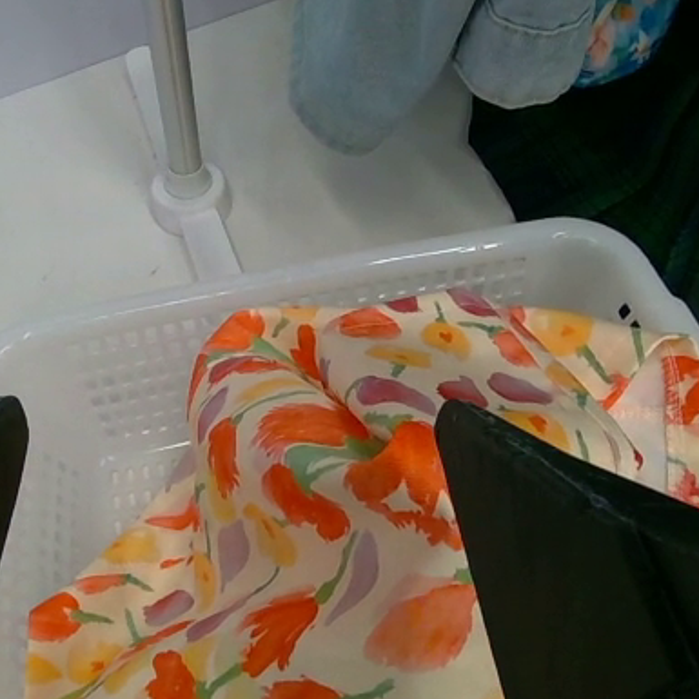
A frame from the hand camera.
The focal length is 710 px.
1. my fingertips and the dark green plaid garment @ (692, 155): how far apart?
37.5 cm.
